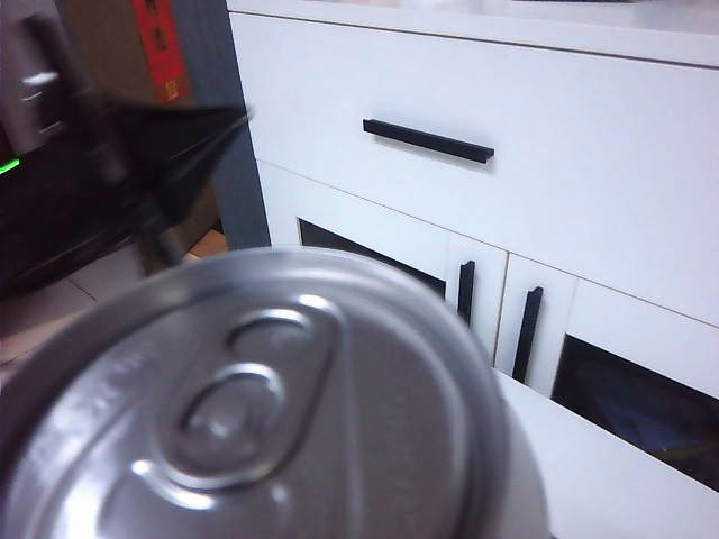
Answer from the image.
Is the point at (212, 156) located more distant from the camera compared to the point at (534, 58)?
No

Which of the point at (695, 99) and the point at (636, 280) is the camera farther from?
point at (636, 280)

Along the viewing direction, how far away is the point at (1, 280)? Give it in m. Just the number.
0.257

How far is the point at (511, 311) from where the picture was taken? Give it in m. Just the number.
0.551

